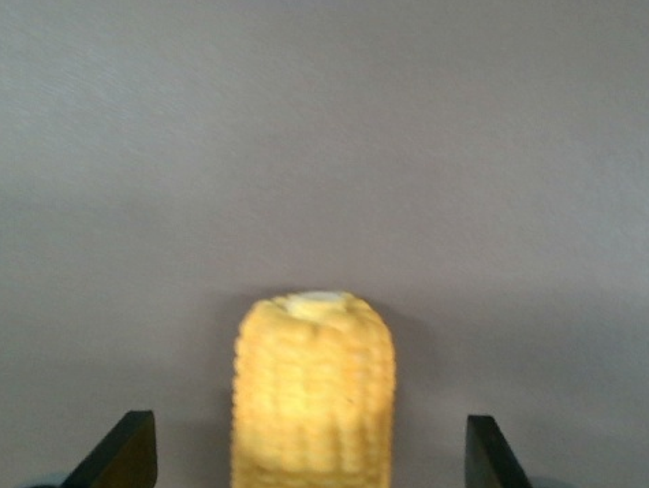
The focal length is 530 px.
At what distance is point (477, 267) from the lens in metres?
0.18

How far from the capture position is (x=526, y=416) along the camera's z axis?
18.8 cm

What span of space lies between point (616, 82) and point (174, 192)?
6.27 inches

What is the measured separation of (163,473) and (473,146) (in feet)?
0.53

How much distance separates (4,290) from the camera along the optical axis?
19.4 cm

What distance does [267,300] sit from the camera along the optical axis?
18.9 cm

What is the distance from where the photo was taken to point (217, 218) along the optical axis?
0.617ft

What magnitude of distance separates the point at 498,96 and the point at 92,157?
0.471 feet

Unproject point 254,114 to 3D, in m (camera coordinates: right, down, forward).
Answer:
(-0.024, -0.045, 0.184)

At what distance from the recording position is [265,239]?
18.8cm

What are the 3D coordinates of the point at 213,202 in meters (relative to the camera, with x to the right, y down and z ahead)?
(-0.039, -0.014, 0.188)

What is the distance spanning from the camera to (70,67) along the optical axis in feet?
0.61

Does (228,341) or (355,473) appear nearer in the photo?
(355,473)

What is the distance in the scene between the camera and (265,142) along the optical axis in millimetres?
185

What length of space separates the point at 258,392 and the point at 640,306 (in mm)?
136

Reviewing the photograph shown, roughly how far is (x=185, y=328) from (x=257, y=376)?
0.05 m

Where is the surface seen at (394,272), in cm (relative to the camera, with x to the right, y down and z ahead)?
(2.5, 1.0, 18.6)

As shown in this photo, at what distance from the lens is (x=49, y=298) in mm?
193

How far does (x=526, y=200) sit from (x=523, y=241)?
0.047ft

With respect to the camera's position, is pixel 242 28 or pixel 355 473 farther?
pixel 242 28
